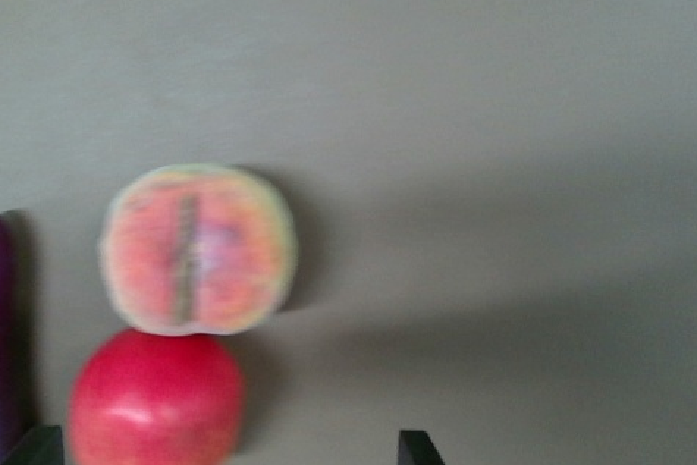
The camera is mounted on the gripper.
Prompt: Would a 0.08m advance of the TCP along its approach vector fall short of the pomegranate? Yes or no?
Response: no

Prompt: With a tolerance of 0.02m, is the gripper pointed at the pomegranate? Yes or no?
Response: no

